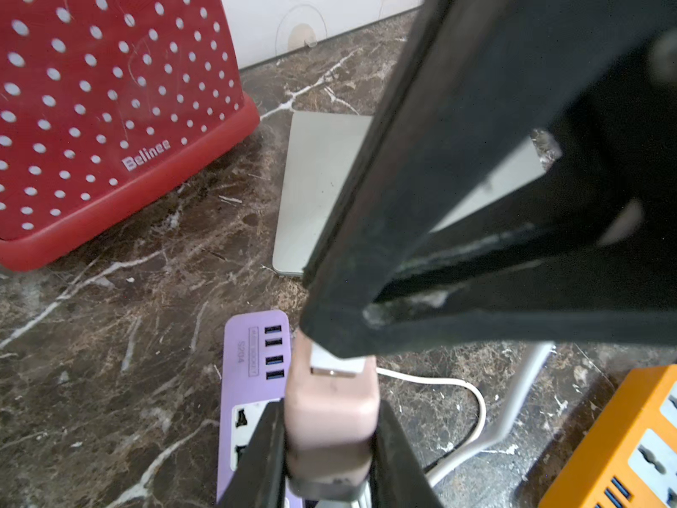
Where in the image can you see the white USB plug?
(336, 363)

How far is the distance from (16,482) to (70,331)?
0.319ft

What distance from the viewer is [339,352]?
6.5cm

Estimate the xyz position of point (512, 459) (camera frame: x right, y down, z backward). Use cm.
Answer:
(13.1, 14.6, -22.1)

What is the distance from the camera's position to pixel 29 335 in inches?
8.87

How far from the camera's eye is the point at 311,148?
13.10 inches

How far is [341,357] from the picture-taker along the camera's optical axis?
0.066 meters

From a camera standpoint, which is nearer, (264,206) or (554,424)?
(554,424)

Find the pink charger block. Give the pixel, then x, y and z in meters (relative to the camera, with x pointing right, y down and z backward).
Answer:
(330, 440), at (-0.002, 0.046, -0.075)

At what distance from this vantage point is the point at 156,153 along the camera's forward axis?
10.23 inches

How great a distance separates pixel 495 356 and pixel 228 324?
22.7 centimetres

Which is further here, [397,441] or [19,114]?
[19,114]

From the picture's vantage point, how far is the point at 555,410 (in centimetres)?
24.0

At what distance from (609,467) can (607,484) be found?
1.1 centimetres

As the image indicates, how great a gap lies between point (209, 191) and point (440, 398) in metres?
0.294

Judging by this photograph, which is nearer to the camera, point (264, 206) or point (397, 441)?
point (397, 441)

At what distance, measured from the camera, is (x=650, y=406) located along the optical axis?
0.716 ft

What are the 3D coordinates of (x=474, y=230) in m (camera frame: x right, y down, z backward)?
(0.030, -0.005, -0.066)

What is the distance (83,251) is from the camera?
0.865 feet
